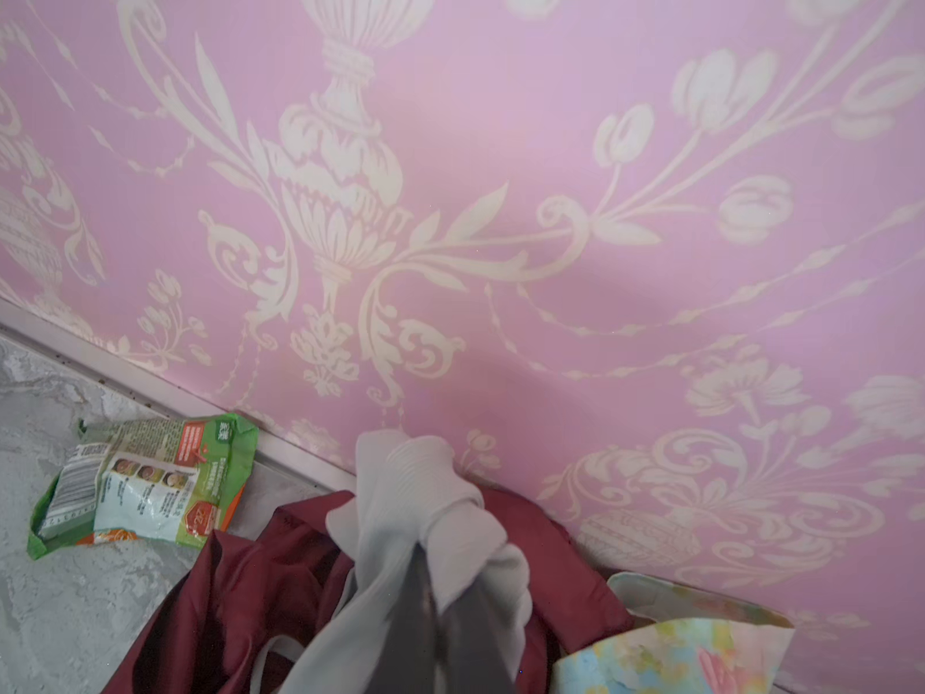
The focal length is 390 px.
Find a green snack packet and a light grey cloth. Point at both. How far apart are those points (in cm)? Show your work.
Green snack packet: at (153, 478), depth ~ 30.2 cm
Light grey cloth: at (446, 526), depth ~ 8.5 cm
Offset in the image plane ~ 23.0 cm
Depth offset = 30.2 - 8.5 = 21.7 cm
Total distance = sqrt(offset in the image plane**2 + depth offset**2) = sqrt(23.0**2 + 21.7**2) = 31.6 cm
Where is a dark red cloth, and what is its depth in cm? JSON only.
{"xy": [261, 589], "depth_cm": 23.7}
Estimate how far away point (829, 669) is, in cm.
34.0
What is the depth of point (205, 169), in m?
0.216
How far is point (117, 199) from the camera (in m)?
0.256
